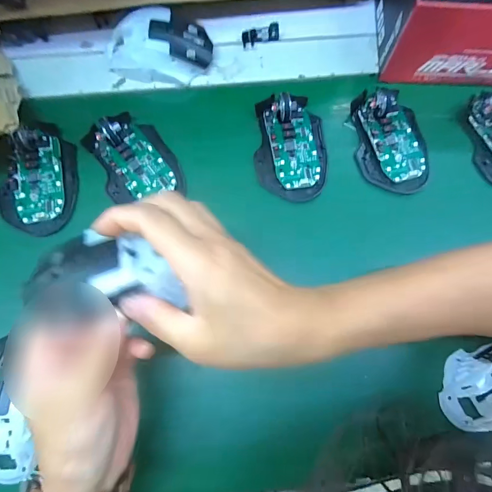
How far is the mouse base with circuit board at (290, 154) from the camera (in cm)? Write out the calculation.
Edge pixels: (290, 94), (290, 201)
Physical size ≈ 11.0 cm
Apparent size = 201 - 94 = 107 px
Focal length ≈ 330 px
Depth = focal length * physical size / apparent size = 330 * 11.0 / 107 = 33.9 cm
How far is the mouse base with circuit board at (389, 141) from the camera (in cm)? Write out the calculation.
Edge pixels: (389, 88), (389, 192)
Physical size ≈ 10.8 cm
Apparent size = 192 - 88 = 104 px
Depth = focal length * physical size / apparent size = 330 * 10.8 / 104 = 34.3 cm
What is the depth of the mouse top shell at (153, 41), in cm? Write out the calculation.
Edge pixels: (107, 47), (213, 47)
Physical size ≈ 11.4 cm
Apparent size = 213 - 107 = 106 px
Depth = focal length * physical size / apparent size = 330 * 11.4 / 106 = 35.5 cm
